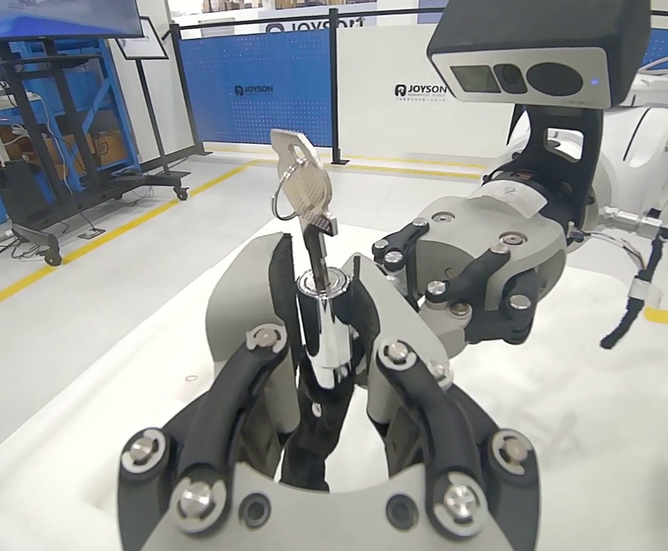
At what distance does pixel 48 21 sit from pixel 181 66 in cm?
161.7

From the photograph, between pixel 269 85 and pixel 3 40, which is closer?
pixel 3 40

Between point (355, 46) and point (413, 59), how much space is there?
449 mm

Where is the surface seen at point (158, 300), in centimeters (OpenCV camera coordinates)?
(-75.3, 10.9, 145.2)

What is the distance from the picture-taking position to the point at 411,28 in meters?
2.358

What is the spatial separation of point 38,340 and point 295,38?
2.666m

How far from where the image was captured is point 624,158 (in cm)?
20.5

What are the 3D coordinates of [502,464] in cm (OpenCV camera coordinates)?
(3.5, 3.9, 7.0)

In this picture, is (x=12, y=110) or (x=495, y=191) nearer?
(x=495, y=191)

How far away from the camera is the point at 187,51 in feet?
9.716

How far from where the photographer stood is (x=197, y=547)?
5.6 cm

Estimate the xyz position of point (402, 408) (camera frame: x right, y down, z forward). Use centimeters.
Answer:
(1.7, 3.2, 8.3)

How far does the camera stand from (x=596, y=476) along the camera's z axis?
0.270 m

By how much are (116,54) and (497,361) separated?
329.7 centimetres

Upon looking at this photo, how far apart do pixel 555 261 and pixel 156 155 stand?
137.37 inches

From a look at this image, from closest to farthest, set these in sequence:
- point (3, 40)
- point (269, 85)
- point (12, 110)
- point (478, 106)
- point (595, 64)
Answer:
point (595, 64) → point (3, 40) → point (12, 110) → point (478, 106) → point (269, 85)

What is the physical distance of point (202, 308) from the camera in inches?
15.08

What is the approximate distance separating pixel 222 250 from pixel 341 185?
44.99 inches

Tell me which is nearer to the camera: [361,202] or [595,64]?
[595,64]

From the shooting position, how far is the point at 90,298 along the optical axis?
4.831 feet

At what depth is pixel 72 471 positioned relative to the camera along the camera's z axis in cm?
23.7

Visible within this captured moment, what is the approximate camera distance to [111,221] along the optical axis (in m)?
2.127

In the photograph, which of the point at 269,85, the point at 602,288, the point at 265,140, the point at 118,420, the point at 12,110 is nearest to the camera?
the point at 118,420
